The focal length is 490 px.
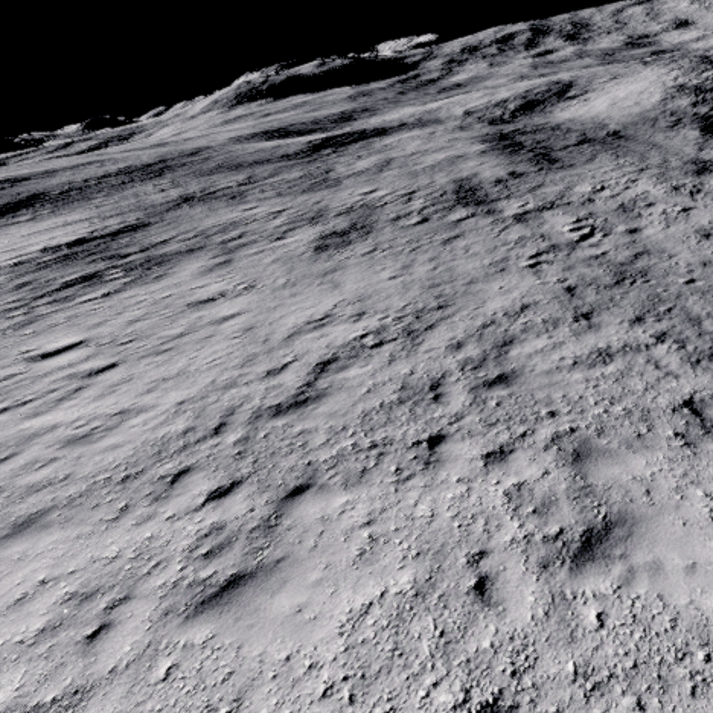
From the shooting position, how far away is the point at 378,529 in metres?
6.35

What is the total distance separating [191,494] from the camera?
7.77 meters

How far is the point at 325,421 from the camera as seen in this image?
29.6 ft

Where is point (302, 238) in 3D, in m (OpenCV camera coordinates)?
(-2.53, -5.74, 23.05)

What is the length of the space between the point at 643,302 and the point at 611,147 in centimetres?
2384

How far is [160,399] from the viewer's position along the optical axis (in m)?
11.1

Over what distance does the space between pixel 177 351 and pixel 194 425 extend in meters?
4.55

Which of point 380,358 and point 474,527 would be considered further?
point 380,358

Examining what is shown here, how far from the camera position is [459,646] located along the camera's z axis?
4753 mm

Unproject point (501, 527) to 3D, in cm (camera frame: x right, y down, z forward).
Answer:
(177, 202, 599)

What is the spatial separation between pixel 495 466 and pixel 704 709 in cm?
344

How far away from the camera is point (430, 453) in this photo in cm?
762

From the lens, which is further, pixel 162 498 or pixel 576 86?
pixel 576 86

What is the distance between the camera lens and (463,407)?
8616mm

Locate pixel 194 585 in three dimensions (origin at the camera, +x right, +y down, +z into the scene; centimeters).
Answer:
(-185, 260, 607)

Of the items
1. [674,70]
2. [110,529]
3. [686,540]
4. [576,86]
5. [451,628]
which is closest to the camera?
[451,628]

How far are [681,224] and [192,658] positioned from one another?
61.0 feet

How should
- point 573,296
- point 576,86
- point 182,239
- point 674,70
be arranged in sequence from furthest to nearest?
point 576,86 → point 674,70 → point 182,239 → point 573,296

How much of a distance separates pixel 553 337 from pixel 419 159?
28428 mm

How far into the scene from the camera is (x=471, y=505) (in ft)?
21.1

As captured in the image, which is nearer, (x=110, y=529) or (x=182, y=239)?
(x=110, y=529)

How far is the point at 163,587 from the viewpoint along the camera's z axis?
242 inches

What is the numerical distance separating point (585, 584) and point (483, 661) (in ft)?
4.46
